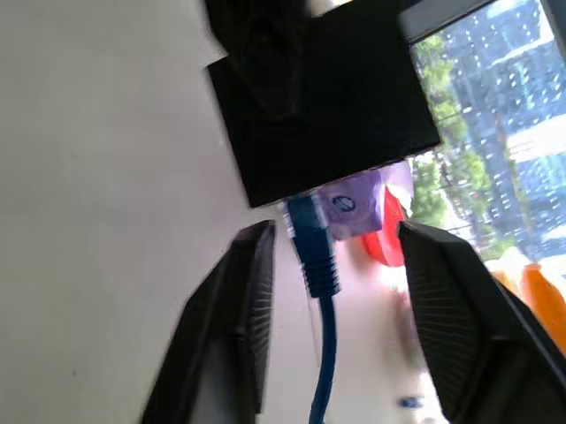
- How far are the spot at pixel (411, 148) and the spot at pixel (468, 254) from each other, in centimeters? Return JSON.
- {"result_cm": 4.2}
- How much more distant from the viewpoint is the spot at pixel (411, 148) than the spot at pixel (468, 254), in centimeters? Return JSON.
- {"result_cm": 3.2}
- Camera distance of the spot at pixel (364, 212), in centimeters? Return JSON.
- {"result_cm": 45.0}
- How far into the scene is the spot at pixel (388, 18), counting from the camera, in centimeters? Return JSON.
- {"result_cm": 10.3}
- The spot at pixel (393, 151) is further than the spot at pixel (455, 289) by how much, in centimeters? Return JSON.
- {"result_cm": 3.9}
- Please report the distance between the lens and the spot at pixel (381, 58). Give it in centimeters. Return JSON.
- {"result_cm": 10.5}
